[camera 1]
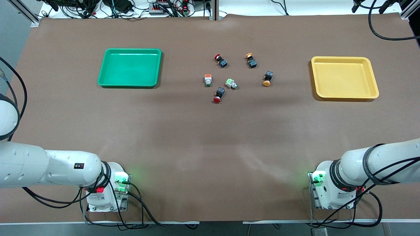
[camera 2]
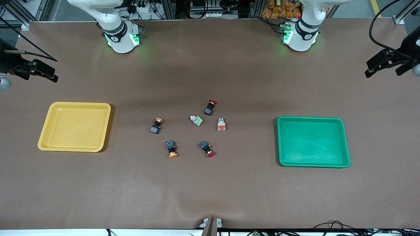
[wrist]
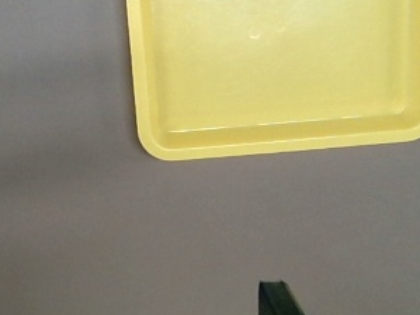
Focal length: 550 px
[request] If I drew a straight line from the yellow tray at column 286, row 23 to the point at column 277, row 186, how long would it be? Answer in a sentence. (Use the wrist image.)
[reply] The point at column 277, row 186 lies at a distance from the yellow tray at column 286, row 23 of about 7.5 inches.
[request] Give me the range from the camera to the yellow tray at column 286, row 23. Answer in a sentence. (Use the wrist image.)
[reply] From where the picture was taken, the yellow tray at column 286, row 23 is about 23.6 inches away.
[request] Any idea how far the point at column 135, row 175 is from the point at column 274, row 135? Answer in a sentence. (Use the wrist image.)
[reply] The estimated distance from the point at column 274, row 135 to the point at column 135, row 175 is 6.5 inches.
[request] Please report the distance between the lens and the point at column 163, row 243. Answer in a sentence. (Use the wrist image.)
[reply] The image puts the point at column 163, row 243 at a depth of 26.2 inches.
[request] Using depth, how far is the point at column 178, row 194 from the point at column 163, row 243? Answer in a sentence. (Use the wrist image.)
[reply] The 3D distance between the point at column 178, row 194 and the point at column 163, row 243 comes to 2.6 inches.
